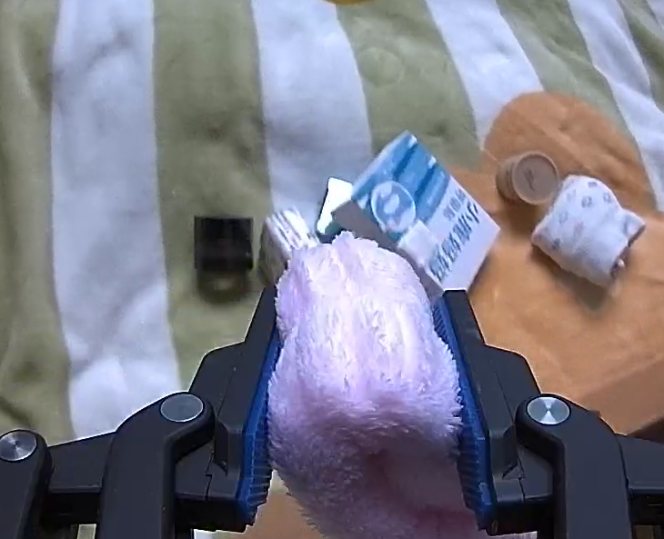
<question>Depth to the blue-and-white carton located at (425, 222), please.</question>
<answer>About 315 millimeters.</answer>
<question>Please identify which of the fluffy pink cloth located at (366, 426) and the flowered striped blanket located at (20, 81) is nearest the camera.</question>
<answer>The fluffy pink cloth.</answer>
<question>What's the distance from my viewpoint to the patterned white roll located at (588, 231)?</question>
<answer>About 330 millimeters.</answer>
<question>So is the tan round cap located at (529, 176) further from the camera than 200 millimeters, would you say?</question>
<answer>Yes.</answer>
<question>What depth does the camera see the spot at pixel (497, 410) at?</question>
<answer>About 85 millimeters.</answer>
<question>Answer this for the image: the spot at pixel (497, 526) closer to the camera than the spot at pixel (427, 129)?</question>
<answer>Yes.</answer>
